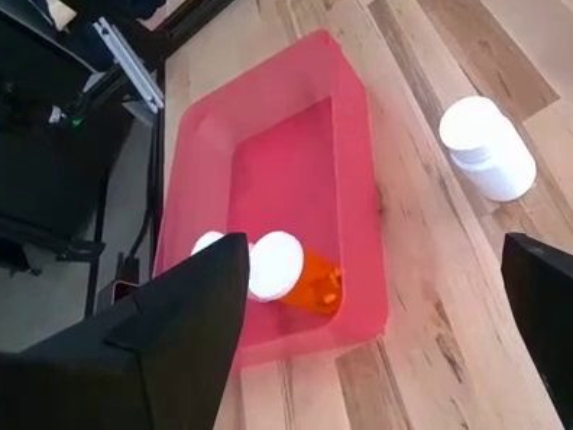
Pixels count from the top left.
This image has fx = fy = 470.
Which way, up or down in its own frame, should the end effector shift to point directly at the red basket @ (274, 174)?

Down

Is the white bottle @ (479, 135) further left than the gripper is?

No

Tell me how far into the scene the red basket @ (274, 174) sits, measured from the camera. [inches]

18.0 inches

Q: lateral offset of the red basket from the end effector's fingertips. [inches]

2.9 inches to the left

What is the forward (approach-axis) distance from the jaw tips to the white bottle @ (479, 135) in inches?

6.1 inches

